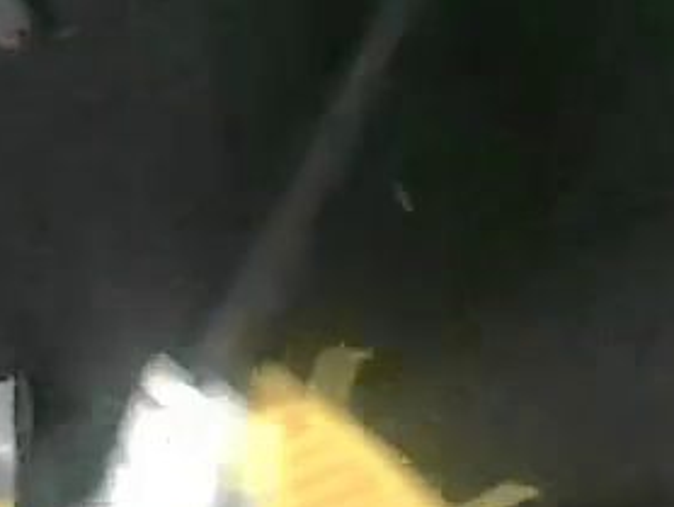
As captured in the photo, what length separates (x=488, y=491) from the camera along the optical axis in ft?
0.428

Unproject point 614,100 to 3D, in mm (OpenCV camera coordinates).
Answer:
(25, -14, 106)

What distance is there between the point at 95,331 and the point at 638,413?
0.061 meters

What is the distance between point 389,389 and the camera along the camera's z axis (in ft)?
0.390

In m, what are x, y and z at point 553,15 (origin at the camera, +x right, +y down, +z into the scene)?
(0.018, -0.020, 0.100)

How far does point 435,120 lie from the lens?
0.337 feet

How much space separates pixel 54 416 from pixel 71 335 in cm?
1.0

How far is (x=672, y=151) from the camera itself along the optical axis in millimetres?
111

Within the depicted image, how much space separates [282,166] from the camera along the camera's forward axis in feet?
0.331

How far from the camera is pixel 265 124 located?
98 millimetres

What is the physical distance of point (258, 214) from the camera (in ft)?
0.338

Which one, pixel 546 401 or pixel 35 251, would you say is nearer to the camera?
pixel 35 251

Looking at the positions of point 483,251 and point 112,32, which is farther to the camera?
point 483,251

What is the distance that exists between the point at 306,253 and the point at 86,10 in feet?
0.106

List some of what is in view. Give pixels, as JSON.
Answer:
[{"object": "thin black cord", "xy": [364, 78]}]

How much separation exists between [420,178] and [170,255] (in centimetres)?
2.4

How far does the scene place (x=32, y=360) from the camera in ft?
0.346
